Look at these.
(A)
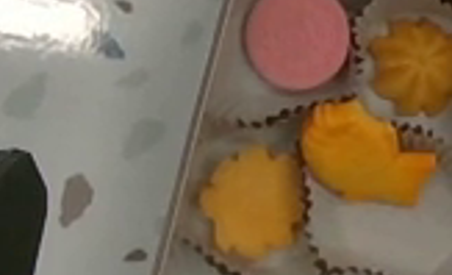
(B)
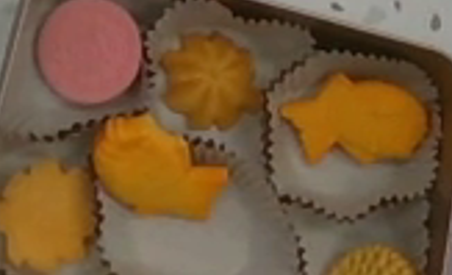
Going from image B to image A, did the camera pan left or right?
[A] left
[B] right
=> A
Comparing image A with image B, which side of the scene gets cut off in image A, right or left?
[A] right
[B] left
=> A
